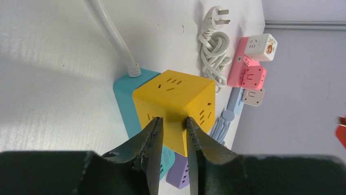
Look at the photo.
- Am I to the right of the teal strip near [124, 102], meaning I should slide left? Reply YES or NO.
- YES
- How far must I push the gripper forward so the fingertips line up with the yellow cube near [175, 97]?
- around 2.2 centimeters
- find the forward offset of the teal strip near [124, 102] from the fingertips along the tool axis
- around 4.2 centimeters
